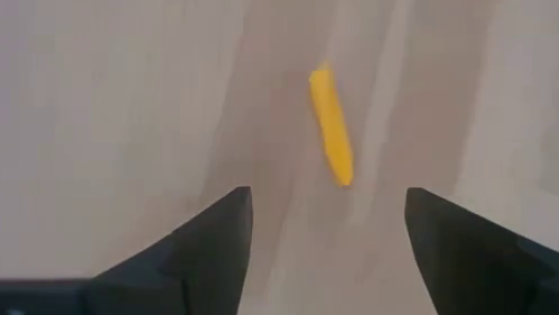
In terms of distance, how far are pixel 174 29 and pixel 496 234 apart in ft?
0.600

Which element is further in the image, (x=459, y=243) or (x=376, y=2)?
(x=376, y=2)

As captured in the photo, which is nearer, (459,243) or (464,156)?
(459,243)

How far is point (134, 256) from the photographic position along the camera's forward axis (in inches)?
2.55

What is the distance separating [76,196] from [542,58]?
0.909 feet

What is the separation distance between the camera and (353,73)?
20.2 cm

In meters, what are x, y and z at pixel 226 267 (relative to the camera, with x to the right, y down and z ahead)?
(-0.014, 0.029, 0.097)

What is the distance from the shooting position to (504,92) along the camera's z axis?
20.6 cm

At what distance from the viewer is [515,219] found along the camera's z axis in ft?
0.681

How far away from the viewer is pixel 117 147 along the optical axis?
7.79 inches

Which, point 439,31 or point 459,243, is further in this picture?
point 439,31

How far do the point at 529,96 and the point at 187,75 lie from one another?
19.8 cm

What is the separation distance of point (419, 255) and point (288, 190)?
0.365ft

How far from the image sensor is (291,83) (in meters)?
0.201

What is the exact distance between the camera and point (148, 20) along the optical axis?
197mm

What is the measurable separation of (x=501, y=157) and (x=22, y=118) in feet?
0.882

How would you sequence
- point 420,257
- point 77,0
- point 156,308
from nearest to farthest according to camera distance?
point 156,308 → point 420,257 → point 77,0

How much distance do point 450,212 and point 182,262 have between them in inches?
2.46

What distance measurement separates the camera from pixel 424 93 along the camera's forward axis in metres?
0.204

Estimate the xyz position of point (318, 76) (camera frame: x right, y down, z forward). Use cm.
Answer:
(2.2, -4.5, 19.8)

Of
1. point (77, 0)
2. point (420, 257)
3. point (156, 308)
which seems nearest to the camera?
point (156, 308)

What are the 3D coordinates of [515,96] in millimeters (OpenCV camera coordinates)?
(139, -35, 206)

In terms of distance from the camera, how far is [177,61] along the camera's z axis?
0.198 meters
